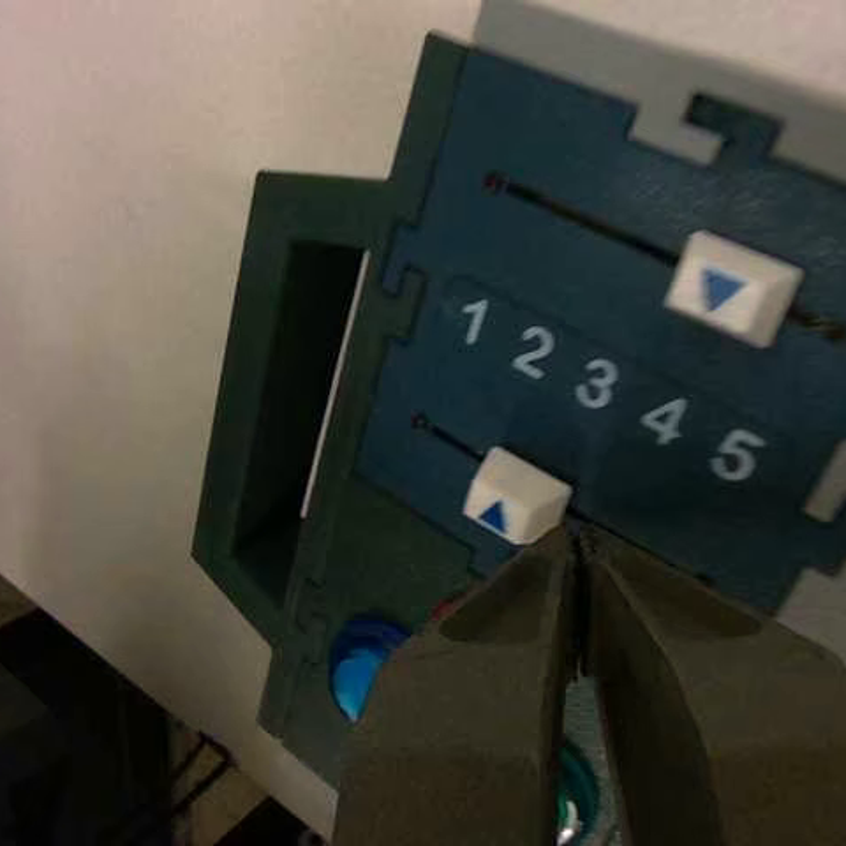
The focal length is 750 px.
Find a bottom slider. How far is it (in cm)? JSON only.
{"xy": [515, 494], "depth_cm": 14.7}
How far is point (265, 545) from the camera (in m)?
0.22
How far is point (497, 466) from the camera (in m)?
0.15
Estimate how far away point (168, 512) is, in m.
0.36
